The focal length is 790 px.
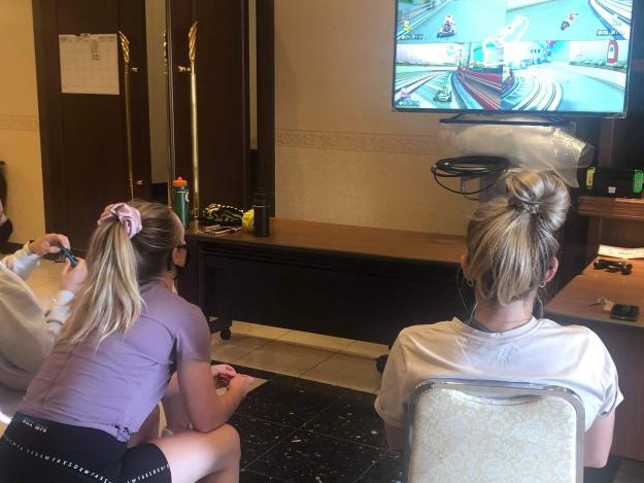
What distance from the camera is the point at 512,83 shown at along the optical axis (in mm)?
3292

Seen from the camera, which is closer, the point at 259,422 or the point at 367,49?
the point at 259,422

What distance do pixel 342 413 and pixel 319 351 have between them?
2.61ft

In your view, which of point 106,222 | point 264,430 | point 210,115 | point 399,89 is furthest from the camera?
point 210,115

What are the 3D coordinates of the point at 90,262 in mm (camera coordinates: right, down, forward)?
(-483, 43, 1637)

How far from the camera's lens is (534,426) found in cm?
131

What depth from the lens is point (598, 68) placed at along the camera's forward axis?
10.2ft

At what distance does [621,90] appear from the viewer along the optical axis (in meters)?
3.05

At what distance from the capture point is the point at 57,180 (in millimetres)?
5468

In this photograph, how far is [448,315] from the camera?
3.00 m

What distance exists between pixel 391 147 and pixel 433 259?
135 cm

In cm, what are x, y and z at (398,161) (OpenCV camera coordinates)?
(40, -43, 418)

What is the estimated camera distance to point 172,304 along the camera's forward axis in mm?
1682

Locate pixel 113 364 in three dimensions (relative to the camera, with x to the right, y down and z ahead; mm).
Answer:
(-420, 247, 1579)

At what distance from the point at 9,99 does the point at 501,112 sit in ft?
12.4

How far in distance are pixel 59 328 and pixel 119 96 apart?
3159 mm

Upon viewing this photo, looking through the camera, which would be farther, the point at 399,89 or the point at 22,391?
the point at 399,89

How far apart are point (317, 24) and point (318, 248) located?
1.67 m

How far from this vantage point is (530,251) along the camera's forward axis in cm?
147

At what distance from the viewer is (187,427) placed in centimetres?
202

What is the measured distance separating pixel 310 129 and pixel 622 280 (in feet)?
7.27

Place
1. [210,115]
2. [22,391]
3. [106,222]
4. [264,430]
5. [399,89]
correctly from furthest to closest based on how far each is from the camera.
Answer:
[210,115]
[399,89]
[264,430]
[22,391]
[106,222]

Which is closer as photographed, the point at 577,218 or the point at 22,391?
the point at 22,391
